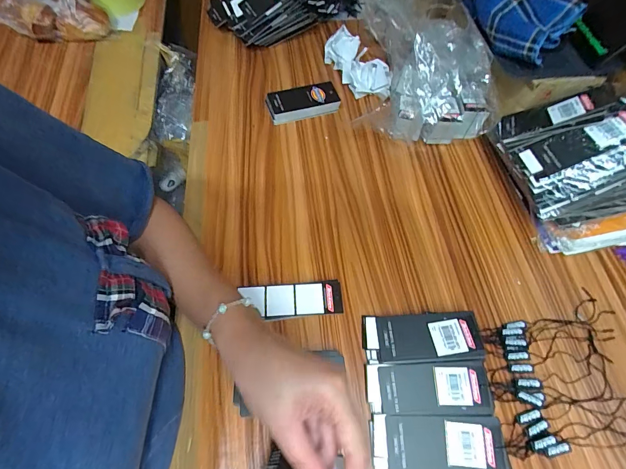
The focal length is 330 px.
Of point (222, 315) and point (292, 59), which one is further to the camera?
point (292, 59)

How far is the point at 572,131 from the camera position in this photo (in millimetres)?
402

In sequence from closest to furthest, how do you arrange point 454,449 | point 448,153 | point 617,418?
1. point 454,449
2. point 617,418
3. point 448,153

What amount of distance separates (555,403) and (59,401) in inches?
17.00

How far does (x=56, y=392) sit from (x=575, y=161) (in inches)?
20.80

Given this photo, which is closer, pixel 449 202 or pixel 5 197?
pixel 5 197

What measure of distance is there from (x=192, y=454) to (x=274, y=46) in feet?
2.058

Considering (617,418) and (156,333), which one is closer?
(156,333)

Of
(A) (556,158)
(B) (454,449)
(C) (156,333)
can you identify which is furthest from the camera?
(A) (556,158)

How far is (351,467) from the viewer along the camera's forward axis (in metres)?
0.201

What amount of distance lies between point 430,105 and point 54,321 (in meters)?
0.375

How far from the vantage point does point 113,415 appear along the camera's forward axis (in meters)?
0.202

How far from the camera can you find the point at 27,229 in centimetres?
17.9

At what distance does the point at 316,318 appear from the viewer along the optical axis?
1.206 ft

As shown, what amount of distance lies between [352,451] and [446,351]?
0.186 m

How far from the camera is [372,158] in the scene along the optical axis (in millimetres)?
486

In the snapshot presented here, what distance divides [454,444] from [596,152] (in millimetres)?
360

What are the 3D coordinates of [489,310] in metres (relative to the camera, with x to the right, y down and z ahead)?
(0.210, 0.090, 0.389)

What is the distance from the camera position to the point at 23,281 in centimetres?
17.0

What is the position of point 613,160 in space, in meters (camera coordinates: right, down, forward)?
(0.344, -0.084, 0.375)

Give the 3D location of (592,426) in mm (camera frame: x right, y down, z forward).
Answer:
(287, 197, 336)

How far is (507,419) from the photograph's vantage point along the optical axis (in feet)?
1.083

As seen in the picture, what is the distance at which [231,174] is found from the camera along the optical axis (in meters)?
0.457
